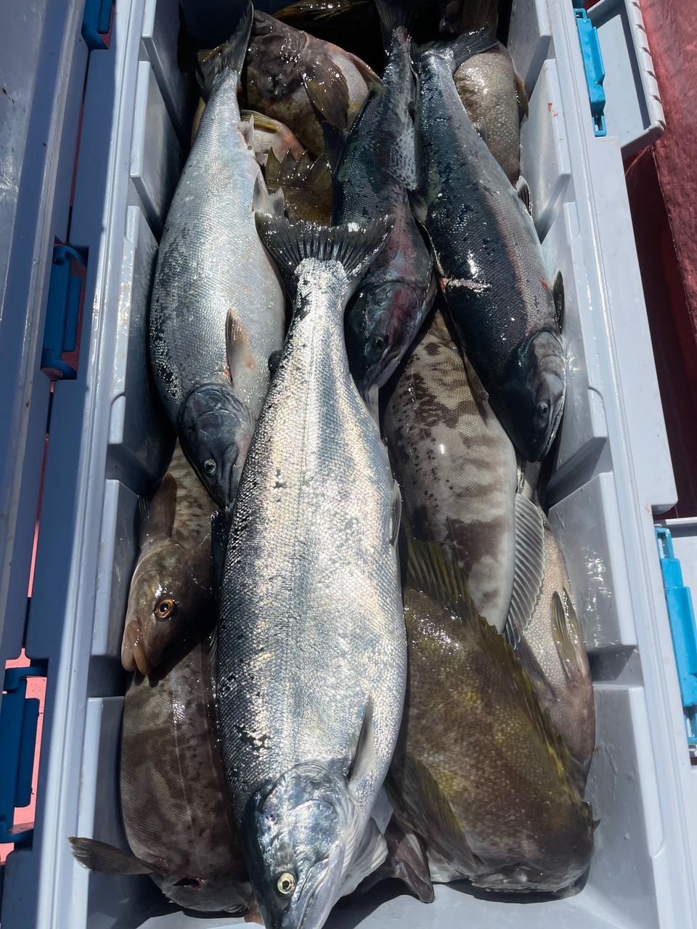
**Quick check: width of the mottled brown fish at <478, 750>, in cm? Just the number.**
14.5

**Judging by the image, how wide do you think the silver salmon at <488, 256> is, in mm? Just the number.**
98

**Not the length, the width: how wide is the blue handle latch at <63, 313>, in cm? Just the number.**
3.3

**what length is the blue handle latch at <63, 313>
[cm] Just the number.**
12.1

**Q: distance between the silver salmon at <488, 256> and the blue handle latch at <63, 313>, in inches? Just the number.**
15.8

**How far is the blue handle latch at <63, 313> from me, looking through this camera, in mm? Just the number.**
812

